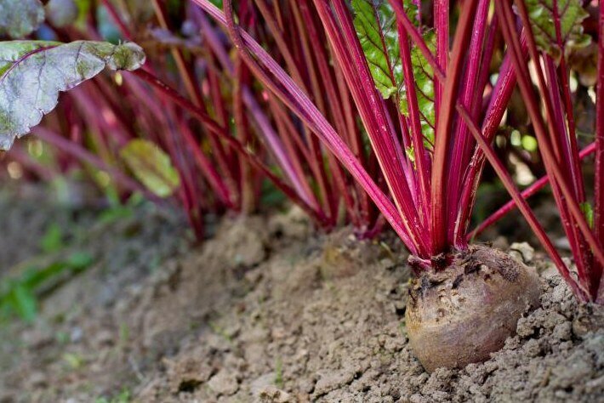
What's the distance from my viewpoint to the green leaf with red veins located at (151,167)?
34.0 in
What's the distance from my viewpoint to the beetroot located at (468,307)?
22.0 in
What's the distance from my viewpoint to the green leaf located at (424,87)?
23.1 in
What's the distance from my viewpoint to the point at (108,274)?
35.6 in
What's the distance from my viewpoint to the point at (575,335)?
21.5 in
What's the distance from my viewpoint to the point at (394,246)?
26.8 in
